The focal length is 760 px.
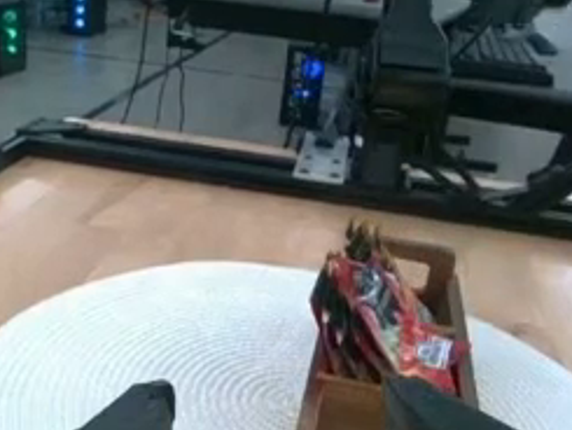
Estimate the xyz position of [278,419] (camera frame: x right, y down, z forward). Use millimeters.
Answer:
(-4, 112, 410)

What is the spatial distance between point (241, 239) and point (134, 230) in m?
0.092

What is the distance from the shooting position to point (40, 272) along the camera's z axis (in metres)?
0.539

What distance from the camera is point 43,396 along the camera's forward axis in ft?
1.311

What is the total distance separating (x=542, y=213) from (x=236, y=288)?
0.347 m

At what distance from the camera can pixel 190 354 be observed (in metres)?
0.460

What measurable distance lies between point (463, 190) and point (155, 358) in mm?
416

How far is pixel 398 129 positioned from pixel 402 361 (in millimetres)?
441

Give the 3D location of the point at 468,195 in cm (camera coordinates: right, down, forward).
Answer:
(17.3, -1.8, 75.6)

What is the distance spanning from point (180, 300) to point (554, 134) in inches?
23.71

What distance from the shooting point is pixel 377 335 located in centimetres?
34.6

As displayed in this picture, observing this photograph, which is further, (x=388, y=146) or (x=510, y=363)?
(x=388, y=146)

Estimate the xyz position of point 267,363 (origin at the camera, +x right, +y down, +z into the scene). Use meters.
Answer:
(-0.012, 0.092, 0.463)

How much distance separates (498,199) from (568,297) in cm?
15.7

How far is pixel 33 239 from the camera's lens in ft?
1.941

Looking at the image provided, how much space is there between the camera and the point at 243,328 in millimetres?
501

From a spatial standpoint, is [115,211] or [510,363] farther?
[115,211]

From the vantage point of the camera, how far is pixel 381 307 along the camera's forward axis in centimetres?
35.3

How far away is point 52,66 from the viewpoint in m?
4.479

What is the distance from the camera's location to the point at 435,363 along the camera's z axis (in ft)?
1.156
